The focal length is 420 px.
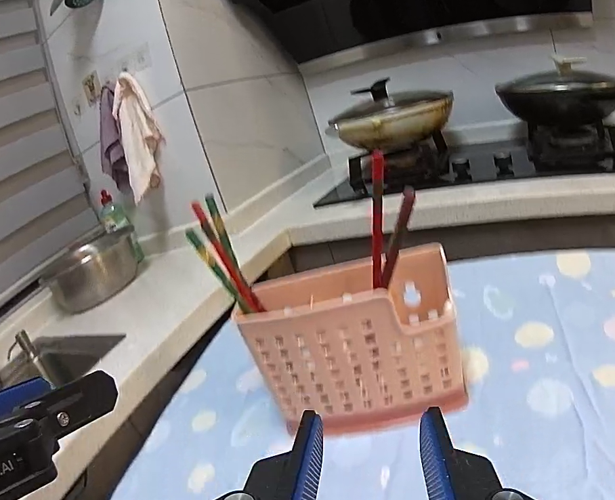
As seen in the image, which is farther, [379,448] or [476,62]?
[476,62]

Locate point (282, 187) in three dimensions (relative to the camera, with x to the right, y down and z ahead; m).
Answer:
(-0.069, -0.172, 1.142)

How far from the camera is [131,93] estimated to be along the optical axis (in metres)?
0.88

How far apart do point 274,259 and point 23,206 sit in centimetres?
71.8

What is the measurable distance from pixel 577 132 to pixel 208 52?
88.3 centimetres

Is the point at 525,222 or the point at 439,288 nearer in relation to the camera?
the point at 439,288

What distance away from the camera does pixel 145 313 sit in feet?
2.29

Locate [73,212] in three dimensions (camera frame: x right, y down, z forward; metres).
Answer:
(-0.671, -0.131, 1.068)

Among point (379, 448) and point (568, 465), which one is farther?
point (379, 448)

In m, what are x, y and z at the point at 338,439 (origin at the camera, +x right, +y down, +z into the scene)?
(0.027, 0.180, 0.372)

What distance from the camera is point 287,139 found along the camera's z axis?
1208mm

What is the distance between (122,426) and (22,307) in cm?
64.3

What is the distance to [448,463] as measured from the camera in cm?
8.3

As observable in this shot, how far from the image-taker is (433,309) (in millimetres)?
365

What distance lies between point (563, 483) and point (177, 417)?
17.20 inches

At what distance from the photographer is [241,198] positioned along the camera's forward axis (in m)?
1.00

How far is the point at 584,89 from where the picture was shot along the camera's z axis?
2.192 feet

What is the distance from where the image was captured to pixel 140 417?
20.32 inches

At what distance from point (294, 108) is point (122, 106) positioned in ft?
1.81

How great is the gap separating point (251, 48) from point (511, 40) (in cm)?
73.0

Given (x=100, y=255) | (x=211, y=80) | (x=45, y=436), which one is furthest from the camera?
(x=211, y=80)

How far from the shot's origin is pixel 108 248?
2.827ft

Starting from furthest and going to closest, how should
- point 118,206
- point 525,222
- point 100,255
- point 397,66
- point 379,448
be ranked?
point 397,66 > point 118,206 > point 100,255 > point 525,222 > point 379,448
